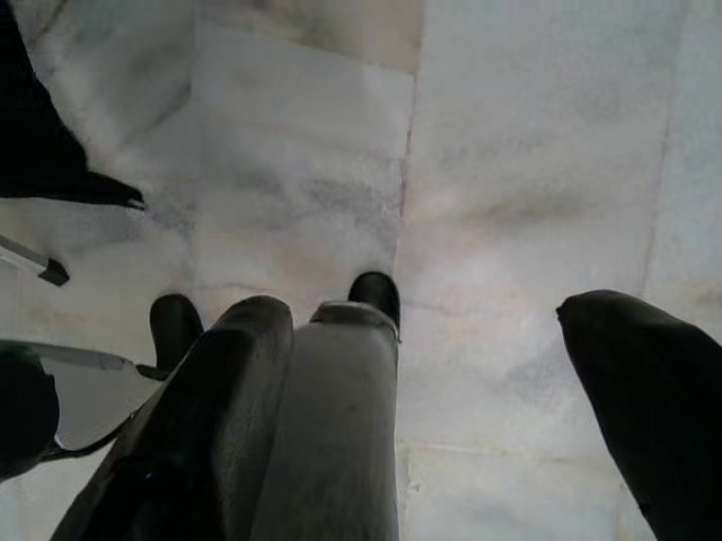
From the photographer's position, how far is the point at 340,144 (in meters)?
0.57

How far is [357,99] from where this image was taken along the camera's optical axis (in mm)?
559

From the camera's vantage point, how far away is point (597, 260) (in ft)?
1.88

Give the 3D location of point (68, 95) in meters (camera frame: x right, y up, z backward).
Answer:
(-0.374, 0.222, -0.575)

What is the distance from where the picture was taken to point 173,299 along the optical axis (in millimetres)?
594

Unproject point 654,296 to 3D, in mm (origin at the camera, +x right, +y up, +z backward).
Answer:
(381, -38, -578)

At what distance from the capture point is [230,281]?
59.8cm

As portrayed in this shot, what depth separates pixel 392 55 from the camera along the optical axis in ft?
1.80

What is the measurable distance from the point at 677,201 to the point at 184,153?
0.62 m

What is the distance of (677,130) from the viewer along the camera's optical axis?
54.7 cm

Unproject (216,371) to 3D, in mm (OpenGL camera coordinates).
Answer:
(-21, -15, -67)

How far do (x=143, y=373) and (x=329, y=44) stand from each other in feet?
1.41

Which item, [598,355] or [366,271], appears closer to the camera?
[598,355]

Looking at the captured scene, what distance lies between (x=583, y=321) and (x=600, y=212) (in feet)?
1.79

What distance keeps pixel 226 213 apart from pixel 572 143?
44.5cm

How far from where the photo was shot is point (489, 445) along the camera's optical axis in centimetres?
60.2

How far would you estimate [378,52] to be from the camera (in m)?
0.55

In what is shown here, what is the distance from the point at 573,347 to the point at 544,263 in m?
0.52

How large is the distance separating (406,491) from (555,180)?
46.0 cm

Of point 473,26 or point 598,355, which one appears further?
point 473,26

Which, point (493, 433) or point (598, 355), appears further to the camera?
point (493, 433)
